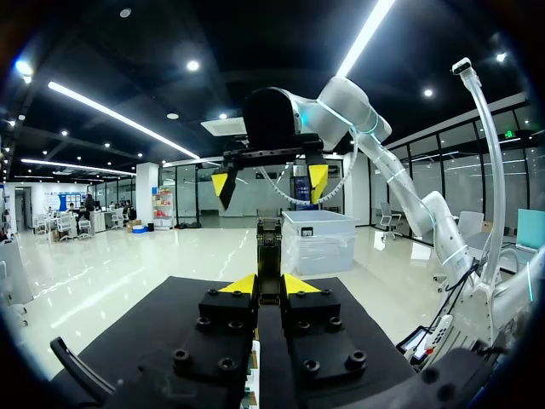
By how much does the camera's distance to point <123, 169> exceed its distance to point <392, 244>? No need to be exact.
1.3m

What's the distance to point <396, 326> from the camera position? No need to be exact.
1.0m

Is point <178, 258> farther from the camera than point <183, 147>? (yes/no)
no

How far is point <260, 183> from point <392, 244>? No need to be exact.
4.3m

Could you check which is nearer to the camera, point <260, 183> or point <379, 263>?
point <379, 263>

